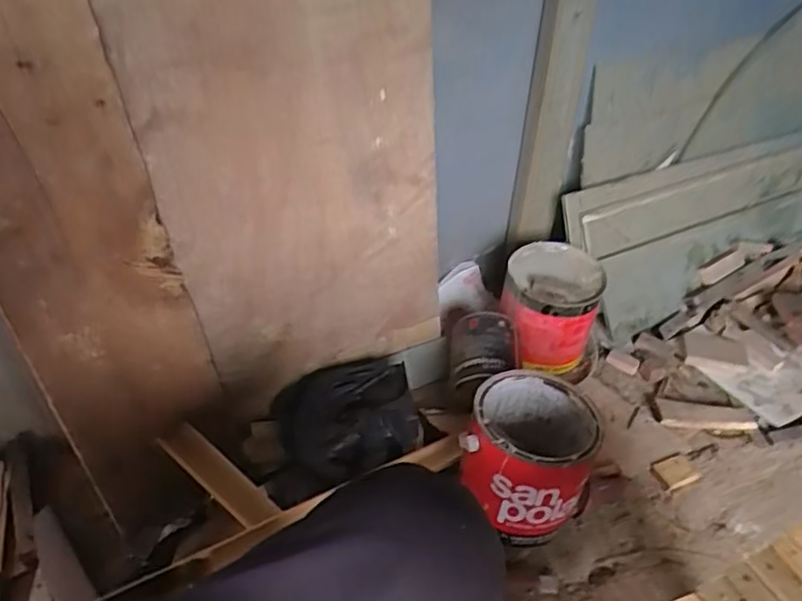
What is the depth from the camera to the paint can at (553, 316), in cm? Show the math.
Opposite edges: (553, 241), (553, 374)
Physical size across the view ~ 21.7 cm
Size in pixels = 374 - 241 = 133 px
Focal length ~ 630 px
Distance from the camera = focal length * physical size / size in pixels = 630 * 21.7 / 133 = 102.8 cm
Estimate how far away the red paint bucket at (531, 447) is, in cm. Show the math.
Opposite edges: (531, 370), (531, 546)
Physical size across the view ~ 22.2 cm
Size in pixels = 546 - 370 = 176 px
Distance from the camera = focal length * physical size / size in pixels = 630 * 22.2 / 176 = 79.5 cm
